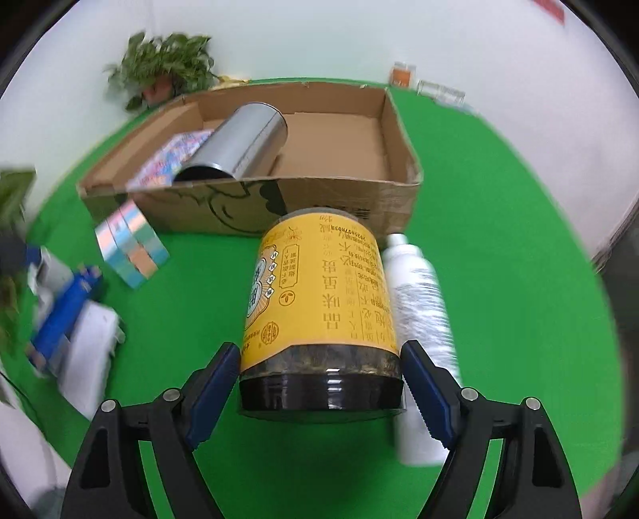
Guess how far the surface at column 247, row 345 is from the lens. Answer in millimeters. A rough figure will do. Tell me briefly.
Close to 110 millimeters.
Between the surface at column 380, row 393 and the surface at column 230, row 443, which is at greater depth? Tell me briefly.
The surface at column 230, row 443 is the more distant one.
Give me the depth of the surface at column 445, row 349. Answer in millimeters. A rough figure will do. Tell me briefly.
141 millimeters or so.
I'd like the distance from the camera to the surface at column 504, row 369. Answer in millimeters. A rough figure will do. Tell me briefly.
The camera is 179 millimeters from the surface at column 504, row 369.
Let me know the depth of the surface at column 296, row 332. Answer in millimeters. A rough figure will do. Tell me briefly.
Close to 100 millimeters.
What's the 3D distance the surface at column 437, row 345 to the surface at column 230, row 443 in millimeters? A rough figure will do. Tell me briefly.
Somewhere around 174 millimeters.
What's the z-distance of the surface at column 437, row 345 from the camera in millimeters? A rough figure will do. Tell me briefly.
142 millimeters or so.
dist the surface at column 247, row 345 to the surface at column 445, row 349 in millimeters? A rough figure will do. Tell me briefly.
My estimate is 121 millimeters.
